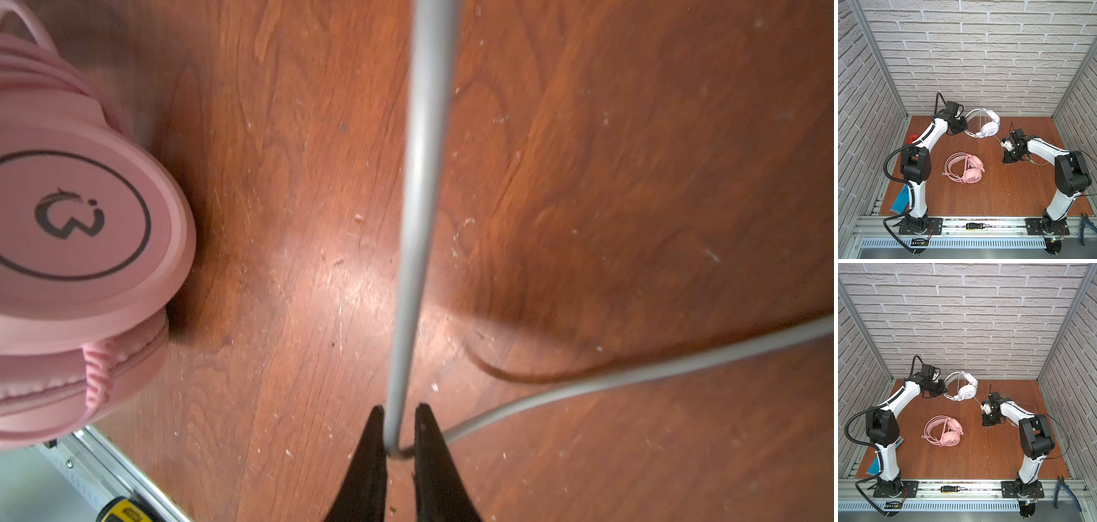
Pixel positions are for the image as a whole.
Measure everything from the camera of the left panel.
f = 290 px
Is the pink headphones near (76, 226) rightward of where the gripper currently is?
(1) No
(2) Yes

1

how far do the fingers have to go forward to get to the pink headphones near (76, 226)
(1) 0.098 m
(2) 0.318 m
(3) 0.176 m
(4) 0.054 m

4

